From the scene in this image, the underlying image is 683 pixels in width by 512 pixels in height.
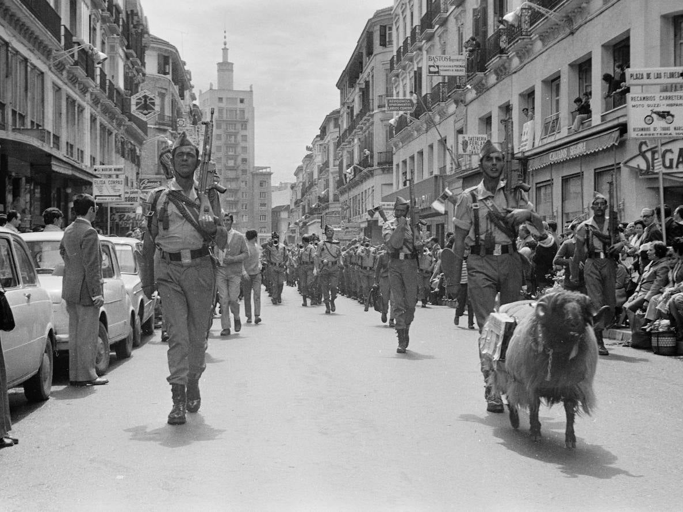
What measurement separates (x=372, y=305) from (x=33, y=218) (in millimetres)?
11733

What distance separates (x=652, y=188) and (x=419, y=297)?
7.32 meters

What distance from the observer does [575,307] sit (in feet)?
18.5

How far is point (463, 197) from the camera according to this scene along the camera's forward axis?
7.61m

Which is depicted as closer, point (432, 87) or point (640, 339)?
point (640, 339)

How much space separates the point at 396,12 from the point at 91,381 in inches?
1883

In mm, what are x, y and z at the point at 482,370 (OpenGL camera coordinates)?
(1120, -908, -7162)

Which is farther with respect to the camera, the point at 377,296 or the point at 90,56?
the point at 90,56

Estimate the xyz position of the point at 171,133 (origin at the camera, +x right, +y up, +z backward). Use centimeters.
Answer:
(-1289, 930, -6849)

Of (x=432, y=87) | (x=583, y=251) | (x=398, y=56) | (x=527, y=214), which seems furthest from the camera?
(x=398, y=56)

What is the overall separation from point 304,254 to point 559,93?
29.6ft

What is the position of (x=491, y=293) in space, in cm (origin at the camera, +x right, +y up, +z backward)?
(124, -31, -744)

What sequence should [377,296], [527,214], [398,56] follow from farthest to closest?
[398,56] → [377,296] → [527,214]

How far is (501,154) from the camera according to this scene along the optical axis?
24.4 feet

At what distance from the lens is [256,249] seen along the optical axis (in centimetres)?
1822

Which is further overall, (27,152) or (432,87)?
(432,87)

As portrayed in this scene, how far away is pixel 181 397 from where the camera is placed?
685 cm

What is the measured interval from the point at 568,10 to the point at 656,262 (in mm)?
13240

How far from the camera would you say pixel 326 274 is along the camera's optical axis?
72.2 feet

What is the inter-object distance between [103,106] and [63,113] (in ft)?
27.6

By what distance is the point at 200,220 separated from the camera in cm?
694

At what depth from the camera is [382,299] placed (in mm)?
16244

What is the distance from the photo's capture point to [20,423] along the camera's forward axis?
7015mm
